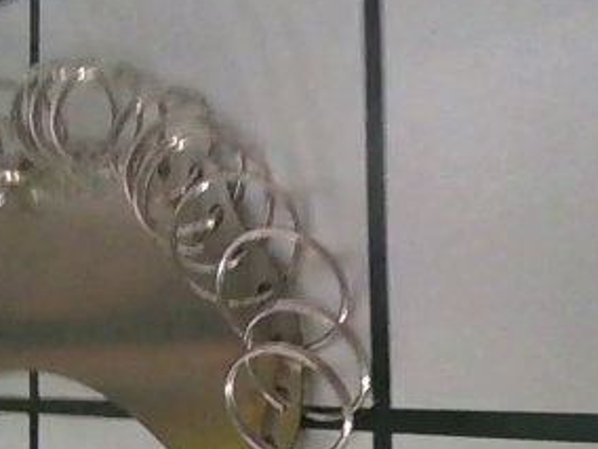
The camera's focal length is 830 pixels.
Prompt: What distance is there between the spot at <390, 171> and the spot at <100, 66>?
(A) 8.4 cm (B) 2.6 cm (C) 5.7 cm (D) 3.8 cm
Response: A

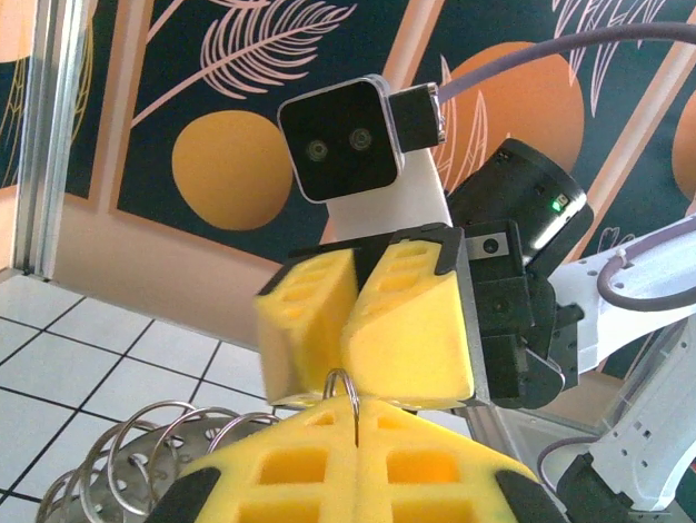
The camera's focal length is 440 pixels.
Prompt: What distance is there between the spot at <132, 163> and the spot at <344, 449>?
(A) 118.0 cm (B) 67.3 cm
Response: B

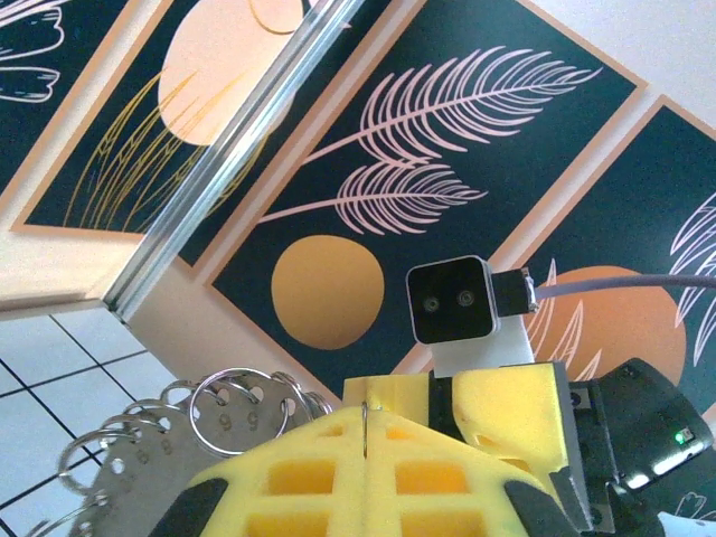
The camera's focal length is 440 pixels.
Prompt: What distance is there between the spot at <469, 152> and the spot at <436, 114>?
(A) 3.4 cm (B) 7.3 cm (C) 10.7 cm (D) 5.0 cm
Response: B

